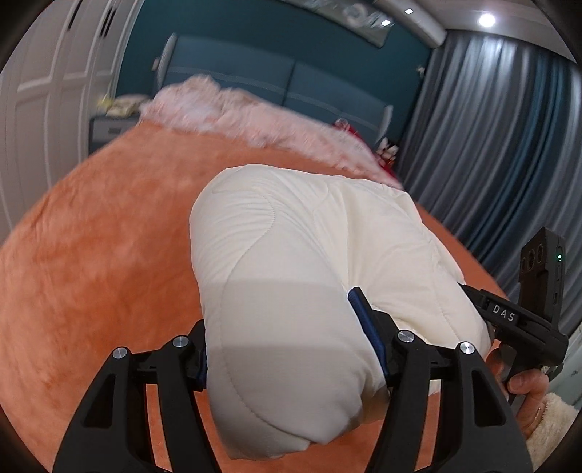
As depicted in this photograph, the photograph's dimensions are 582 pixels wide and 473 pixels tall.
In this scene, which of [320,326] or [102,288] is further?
[102,288]

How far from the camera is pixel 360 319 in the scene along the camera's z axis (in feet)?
0.313

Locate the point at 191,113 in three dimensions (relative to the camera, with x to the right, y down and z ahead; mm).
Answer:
(-511, -634, 949)

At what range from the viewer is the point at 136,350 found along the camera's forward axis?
0.189 meters

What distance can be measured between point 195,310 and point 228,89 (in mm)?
1312

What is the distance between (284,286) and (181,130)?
1119 mm

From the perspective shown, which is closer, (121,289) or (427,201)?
(121,289)

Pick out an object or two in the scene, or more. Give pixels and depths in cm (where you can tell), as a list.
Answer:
- pink blanket (233, 109): 103.3 cm
- cream quilted garment (298, 255): 10.8 cm
- orange bed (91, 255)

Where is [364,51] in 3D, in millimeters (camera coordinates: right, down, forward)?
(642, -1605, 1367)

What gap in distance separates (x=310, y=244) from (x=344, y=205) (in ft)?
0.177

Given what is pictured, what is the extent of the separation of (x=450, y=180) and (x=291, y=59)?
158.1cm

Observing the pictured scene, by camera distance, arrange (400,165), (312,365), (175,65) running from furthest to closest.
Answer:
1. (400,165)
2. (175,65)
3. (312,365)

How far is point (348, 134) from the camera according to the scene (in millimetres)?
1396

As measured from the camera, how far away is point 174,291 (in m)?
0.284

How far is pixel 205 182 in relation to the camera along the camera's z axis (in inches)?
22.92

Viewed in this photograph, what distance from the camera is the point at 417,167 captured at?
1.809 meters

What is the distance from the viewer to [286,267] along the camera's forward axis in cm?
10.0

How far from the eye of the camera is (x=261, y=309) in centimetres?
8.6
